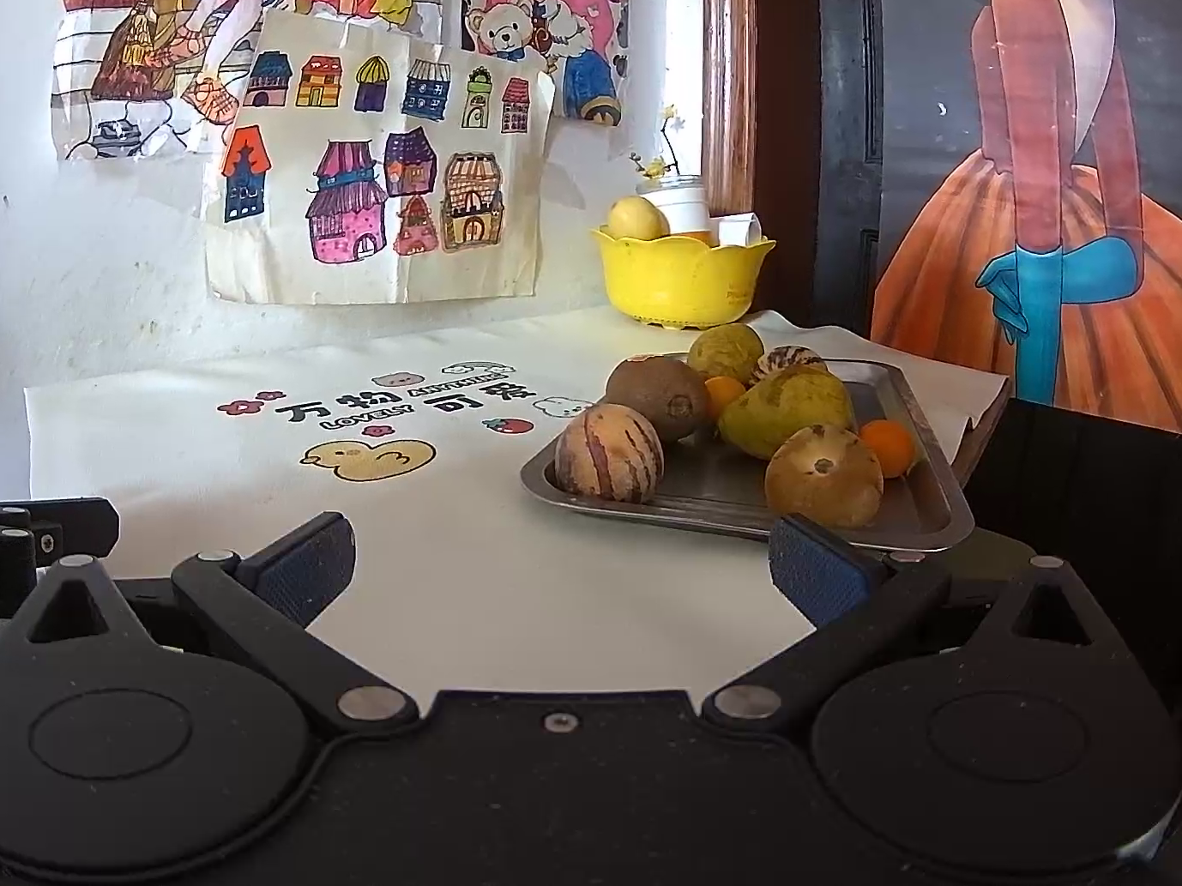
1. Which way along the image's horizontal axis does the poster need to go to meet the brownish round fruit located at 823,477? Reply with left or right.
left
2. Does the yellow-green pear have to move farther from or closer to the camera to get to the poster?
farther
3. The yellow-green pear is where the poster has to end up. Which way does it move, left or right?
left
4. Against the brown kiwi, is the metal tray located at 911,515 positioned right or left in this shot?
right
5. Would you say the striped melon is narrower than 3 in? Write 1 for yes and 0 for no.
1
